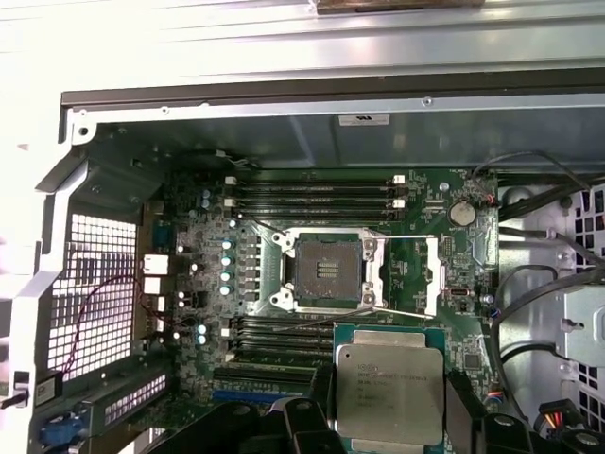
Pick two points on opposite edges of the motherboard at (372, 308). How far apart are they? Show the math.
Actual size ≈ 27.0 cm
Opposite edges: (170, 301), (495, 313)
Apparent size = √((495 - 170)² + (313 - 301)²) = 325 px
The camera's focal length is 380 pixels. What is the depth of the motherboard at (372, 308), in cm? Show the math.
Depth = focal length · actual size / apparent size = 380 · 27.0 / 325 = 31.6 cm
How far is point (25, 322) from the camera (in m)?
0.200
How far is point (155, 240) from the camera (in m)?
0.333
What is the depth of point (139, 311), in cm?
31.5
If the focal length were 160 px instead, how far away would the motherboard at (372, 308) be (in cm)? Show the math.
Depth = focal length · actual size / apparent size = 160 · 27.0 / 325 = 13.3 cm
